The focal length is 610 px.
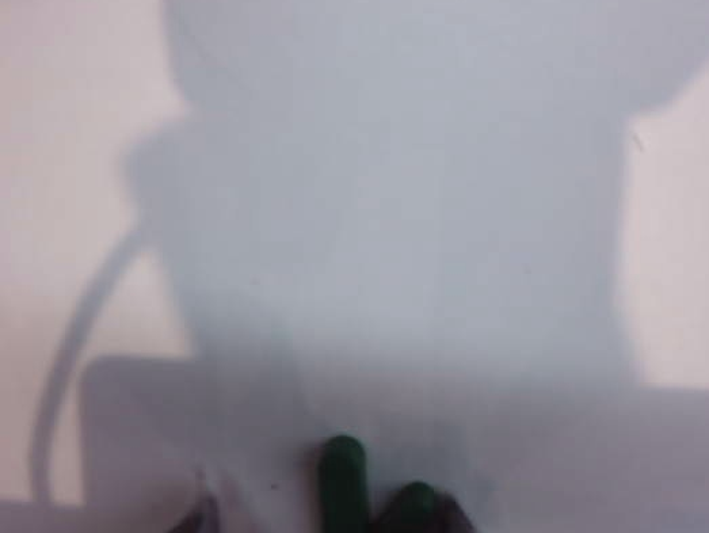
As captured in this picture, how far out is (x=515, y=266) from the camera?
9.0 centimetres

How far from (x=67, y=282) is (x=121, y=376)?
0.057 ft

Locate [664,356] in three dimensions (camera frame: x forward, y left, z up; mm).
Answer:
(88, -45, -13)

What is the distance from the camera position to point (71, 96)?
3.84 inches

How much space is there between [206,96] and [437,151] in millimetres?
35

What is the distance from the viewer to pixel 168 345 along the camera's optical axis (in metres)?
0.10

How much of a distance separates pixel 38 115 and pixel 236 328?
1.76 inches

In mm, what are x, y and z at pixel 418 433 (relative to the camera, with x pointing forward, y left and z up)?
(96, -10, -26)

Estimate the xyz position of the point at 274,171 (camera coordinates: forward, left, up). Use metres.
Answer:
(0.094, 0.012, 0.014)

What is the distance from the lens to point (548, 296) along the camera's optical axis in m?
0.09

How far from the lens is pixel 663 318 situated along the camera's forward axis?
0.09m

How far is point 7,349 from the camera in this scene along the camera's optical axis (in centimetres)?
10.6

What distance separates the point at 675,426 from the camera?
0.292 feet

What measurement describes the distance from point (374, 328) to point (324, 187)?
23mm

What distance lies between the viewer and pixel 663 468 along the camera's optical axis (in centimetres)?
9.0

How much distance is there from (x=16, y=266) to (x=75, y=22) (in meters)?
0.04

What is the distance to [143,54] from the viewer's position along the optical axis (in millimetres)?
95

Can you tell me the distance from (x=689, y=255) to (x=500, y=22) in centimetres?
4.2
